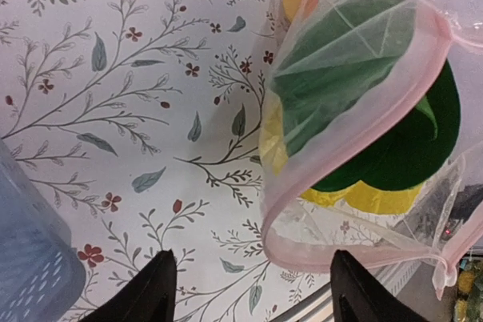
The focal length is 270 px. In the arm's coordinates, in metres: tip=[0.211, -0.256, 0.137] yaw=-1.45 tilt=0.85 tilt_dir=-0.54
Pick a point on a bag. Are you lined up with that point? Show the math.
Bag: at (385, 169)
Going straight down, the gripper lands at: (158, 216)
Gap right in the image ≈ 0.079 m
Gap up in the image ≈ 0.036 m
Image right, in the arm's axes = (cos(yaw), sin(yaw)) = (cos(-1.45), sin(-1.45)) = (0.121, -0.993)
Image up, in the arm's axes = (-sin(yaw), cos(yaw)) = (0.993, 0.121)
Move = gap right × image right + gap up × image up = 0.079 × (0.121, -0.993) + 0.036 × (0.993, 0.121) = (0.045, -0.074) m
Goal = tip + move = (0.211, -0.256) + (0.045, -0.074) = (0.256, -0.330) m
Length of the move = √(0.045² + (-0.074)²) = 0.087 m
Lined up (within 0.02 m)? 0.087 ≥ 0.02, so no
